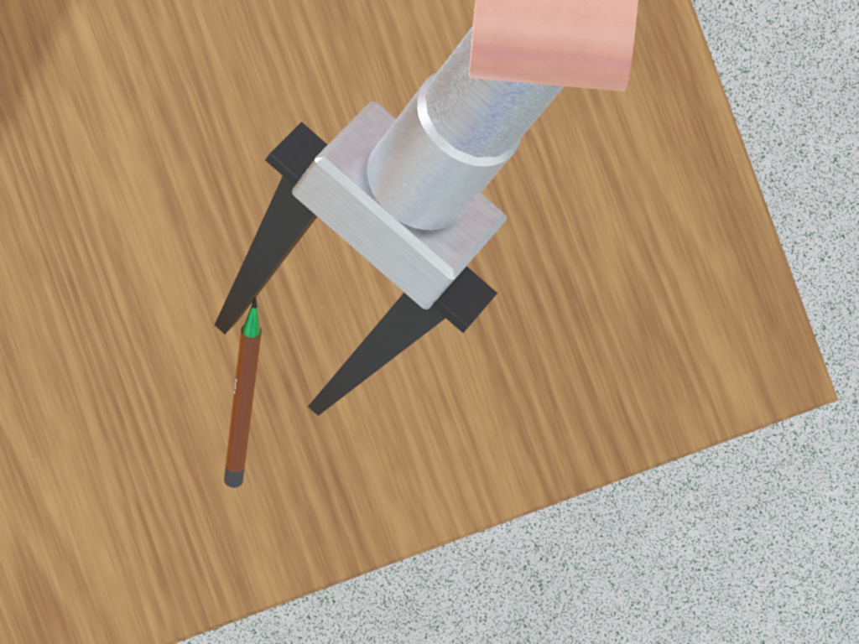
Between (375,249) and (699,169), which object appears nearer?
(375,249)

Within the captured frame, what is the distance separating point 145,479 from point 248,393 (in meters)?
0.14

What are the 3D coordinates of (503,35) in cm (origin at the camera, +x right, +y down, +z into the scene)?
(2.6, -10.1, 95.9)

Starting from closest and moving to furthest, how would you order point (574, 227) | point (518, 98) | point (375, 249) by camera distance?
point (518, 98) < point (375, 249) < point (574, 227)

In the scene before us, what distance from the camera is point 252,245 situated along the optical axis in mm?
1150

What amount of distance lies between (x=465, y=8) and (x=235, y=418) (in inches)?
9.92

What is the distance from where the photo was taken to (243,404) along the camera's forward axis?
1.23 m

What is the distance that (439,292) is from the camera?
42.50 inches

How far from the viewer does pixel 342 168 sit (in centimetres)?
107.1

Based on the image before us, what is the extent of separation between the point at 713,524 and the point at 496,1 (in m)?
1.27

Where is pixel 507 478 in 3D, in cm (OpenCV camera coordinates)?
(3.9, 7.8, 134.8)

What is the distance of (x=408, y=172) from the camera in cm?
104.5

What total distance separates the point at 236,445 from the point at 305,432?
0.316 ft

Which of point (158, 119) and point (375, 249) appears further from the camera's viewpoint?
point (158, 119)

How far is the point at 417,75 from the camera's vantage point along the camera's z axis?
1.35 meters

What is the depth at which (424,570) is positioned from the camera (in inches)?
85.90

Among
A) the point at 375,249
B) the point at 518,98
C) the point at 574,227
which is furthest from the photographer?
the point at 574,227

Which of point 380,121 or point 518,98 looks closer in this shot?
point 518,98

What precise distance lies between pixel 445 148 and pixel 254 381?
0.23 m

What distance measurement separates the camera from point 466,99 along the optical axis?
3.297 feet

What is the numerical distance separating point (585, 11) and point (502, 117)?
0.07 m

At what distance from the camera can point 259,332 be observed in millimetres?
1200

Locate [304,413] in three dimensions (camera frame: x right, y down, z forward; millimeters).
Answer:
(-62, 46, 1348)
